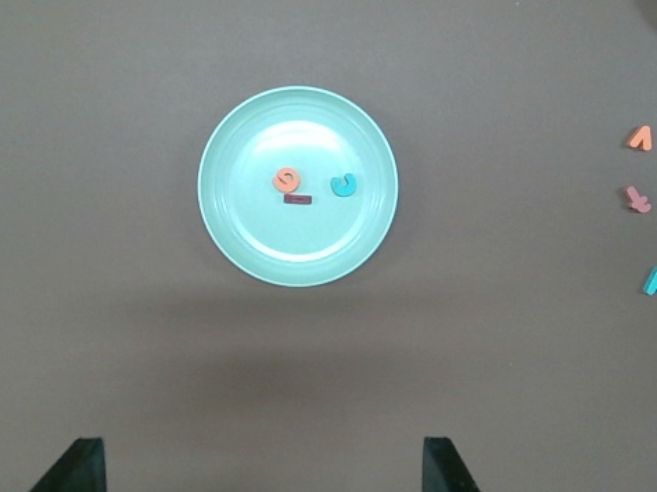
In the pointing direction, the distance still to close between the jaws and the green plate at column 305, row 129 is 15.3in.
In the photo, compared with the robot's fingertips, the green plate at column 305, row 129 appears higher.
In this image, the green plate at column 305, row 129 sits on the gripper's right.
